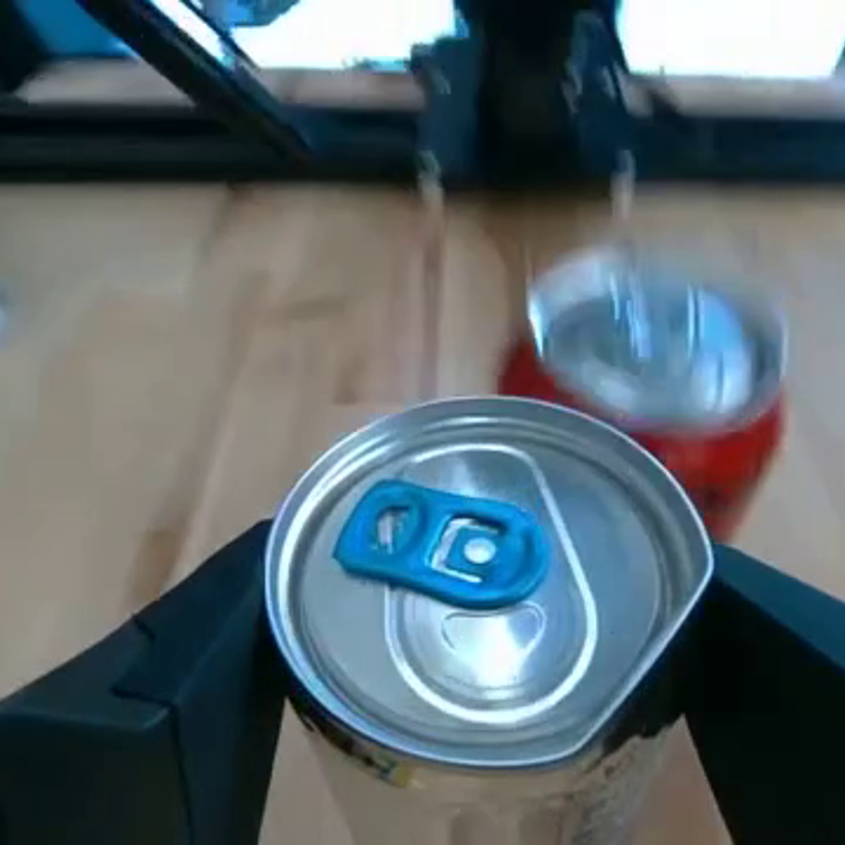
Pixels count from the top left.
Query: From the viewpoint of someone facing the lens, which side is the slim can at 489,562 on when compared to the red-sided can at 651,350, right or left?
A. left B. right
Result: B
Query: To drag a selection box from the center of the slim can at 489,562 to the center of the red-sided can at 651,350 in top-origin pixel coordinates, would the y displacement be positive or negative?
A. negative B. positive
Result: A
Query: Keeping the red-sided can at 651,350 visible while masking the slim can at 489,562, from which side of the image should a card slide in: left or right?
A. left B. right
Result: A
